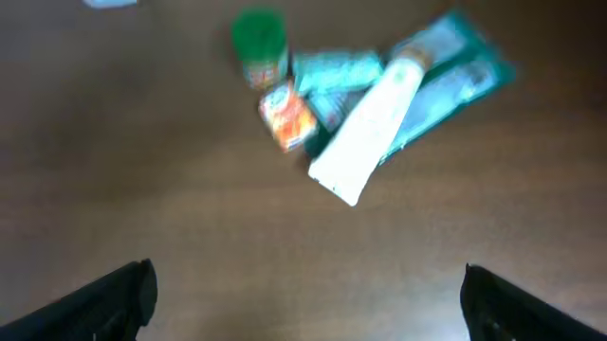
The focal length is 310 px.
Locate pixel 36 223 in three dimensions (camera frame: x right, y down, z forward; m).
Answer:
(-0.341, 0.069, 0.393)

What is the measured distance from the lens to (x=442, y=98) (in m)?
0.414

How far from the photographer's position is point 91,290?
0.240 ft

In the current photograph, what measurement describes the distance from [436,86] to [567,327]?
40.8cm

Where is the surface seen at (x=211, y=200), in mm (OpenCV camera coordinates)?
(-115, 40, 396)

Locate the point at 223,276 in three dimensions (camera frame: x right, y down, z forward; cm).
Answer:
(-9.3, 12.8, 36.8)

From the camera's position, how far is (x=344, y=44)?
470mm

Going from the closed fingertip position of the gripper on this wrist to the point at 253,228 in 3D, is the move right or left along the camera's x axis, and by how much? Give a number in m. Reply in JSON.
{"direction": "left", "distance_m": 0.058}

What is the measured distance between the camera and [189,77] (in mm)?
454

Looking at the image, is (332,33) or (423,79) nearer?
(423,79)

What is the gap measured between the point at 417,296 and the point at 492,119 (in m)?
0.261

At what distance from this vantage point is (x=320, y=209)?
1.277 ft

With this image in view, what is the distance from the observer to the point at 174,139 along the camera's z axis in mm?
423

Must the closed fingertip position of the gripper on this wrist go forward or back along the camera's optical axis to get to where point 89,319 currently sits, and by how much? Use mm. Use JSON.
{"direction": "back", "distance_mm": 24}

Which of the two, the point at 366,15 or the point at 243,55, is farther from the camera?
the point at 366,15

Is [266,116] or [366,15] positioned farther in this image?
[366,15]

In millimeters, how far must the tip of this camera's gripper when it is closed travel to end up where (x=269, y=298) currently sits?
292

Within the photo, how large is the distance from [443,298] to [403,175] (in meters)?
0.153

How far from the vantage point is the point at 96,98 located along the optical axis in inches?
17.61

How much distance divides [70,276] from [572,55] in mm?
750

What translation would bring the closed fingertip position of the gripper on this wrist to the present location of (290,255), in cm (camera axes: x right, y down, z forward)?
(-1.2, 7.0, 27.9)

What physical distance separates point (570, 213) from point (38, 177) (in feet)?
2.276

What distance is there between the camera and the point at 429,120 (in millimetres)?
408

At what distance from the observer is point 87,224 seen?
15.38 inches

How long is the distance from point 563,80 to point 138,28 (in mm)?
645
